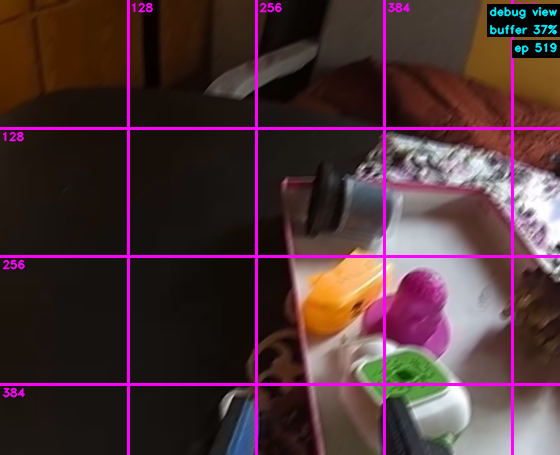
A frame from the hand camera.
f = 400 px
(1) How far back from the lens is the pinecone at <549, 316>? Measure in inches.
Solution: 7.7
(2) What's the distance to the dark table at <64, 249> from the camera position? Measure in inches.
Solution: 11.8
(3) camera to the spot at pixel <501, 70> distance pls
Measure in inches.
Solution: 32.4
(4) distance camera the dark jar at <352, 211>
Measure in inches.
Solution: 11.3
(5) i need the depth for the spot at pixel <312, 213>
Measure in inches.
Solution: 11.4
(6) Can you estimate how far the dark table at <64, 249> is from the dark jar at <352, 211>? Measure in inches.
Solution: 9.1
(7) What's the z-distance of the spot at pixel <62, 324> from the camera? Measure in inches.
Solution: 9.4
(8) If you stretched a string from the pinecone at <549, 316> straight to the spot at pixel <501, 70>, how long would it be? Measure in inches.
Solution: 33.6
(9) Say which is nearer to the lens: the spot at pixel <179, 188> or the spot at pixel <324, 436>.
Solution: spot at pixel <324, 436>
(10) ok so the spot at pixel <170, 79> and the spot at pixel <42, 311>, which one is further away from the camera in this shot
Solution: spot at pixel <170, 79>
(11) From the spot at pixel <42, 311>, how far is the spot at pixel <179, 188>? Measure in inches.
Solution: 6.8
